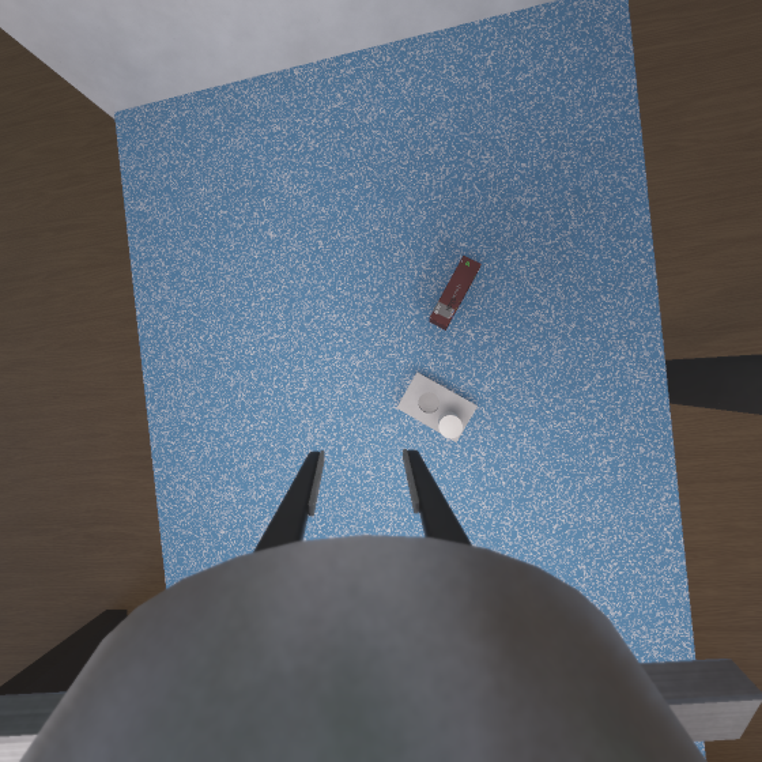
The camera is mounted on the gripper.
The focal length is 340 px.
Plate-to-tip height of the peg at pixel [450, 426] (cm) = 4.4
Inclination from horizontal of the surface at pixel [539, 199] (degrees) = 0
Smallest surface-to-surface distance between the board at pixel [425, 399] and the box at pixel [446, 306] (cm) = 6.8
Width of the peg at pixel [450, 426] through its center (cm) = 2.8
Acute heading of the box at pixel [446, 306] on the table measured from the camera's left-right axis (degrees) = 61
